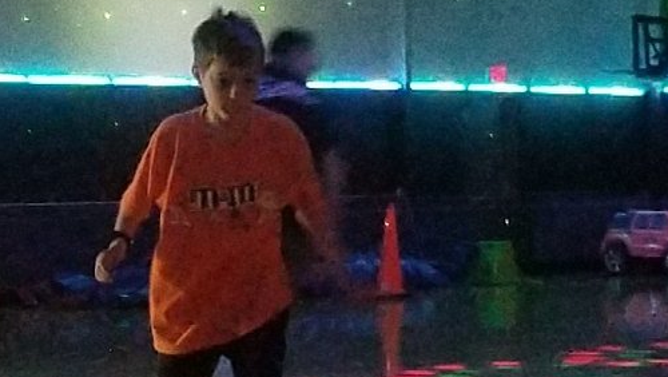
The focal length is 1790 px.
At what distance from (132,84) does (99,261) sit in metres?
12.7

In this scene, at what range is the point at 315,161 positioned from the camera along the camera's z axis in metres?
4.97

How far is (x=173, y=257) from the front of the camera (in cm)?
379

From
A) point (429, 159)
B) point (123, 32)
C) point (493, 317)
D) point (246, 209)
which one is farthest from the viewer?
point (429, 159)

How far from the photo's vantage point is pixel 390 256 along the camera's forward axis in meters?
16.2

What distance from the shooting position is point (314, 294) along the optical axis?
50.2 feet

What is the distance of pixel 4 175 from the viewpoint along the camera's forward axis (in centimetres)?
1547

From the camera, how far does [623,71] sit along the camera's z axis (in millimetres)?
21886

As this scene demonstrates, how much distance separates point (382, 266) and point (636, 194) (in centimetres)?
666

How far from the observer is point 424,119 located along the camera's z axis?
19469mm

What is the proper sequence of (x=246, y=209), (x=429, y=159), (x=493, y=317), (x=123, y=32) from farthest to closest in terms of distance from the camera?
(x=429, y=159)
(x=123, y=32)
(x=493, y=317)
(x=246, y=209)

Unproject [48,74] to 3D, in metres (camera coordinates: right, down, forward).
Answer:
(-2.53, -1.01, 15.79)

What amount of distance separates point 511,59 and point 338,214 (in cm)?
1643

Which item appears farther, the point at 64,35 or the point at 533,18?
the point at 533,18

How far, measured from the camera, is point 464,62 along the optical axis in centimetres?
2010

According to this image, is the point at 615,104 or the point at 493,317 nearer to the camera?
the point at 493,317

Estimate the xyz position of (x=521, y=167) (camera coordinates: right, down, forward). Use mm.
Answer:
(2153, -235, 20718)

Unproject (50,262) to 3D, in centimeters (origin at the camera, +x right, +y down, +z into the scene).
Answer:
(-250, 65, 1565)

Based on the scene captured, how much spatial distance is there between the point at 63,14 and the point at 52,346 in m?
5.21

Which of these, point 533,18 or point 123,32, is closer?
point 123,32

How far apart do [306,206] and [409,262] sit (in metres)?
14.1

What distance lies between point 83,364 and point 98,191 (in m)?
6.03

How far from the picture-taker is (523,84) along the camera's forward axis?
68.3 feet
